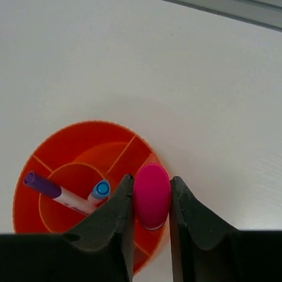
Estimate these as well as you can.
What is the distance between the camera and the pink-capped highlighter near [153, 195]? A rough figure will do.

It's 12 centimetres away.

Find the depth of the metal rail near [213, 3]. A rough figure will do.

Its depth is about 39 centimetres.

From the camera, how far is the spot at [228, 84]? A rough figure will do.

The spot at [228, 84] sits about 35 centimetres away.

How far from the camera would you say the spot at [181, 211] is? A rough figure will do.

Depth: 10 centimetres.

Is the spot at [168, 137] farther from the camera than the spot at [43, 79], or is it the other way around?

The spot at [43, 79], by depth.

